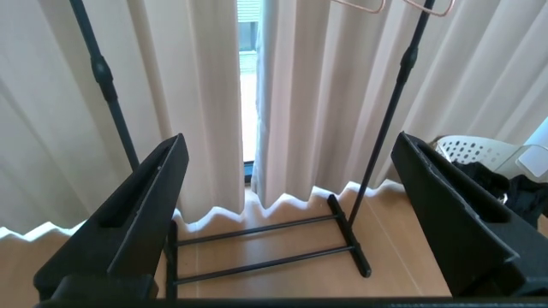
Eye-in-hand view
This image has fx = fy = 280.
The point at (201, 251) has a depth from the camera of 117.1 centimeters.
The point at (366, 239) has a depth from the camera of 124.4 centimeters.
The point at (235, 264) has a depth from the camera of 113.4 centimeters.
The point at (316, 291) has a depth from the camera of 106.6 centimeters.
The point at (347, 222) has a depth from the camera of 124.5 centimeters.
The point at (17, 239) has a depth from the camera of 119.4 centimeters.
